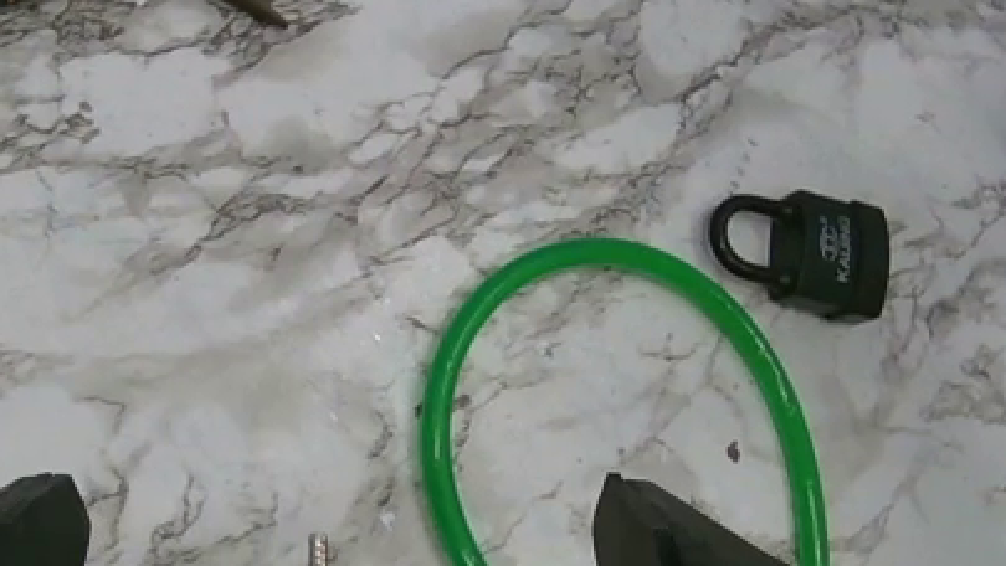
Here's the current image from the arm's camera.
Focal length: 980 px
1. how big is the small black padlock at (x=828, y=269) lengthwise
0.089 meters
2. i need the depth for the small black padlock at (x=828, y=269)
0.449 meters
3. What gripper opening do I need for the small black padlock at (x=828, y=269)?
0.052 meters
